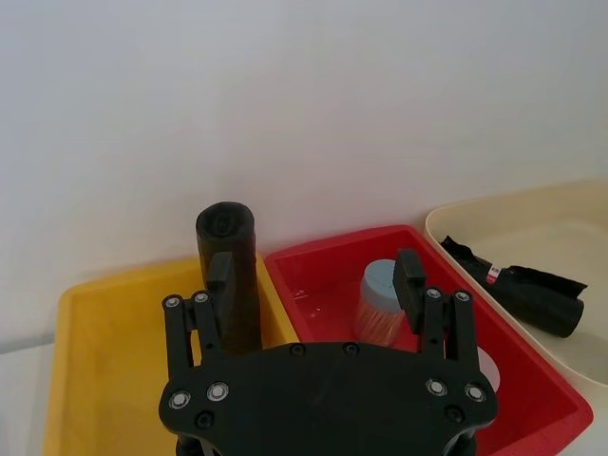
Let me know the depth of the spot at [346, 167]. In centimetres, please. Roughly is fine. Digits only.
39

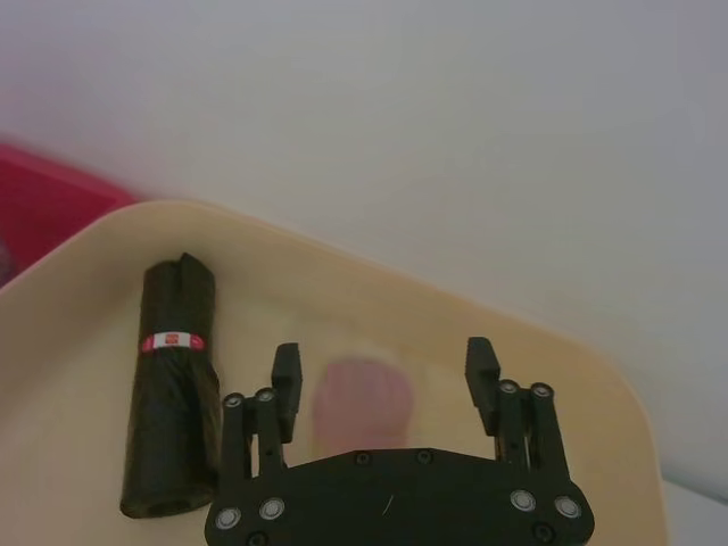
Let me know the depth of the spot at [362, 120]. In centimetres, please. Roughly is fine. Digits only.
25

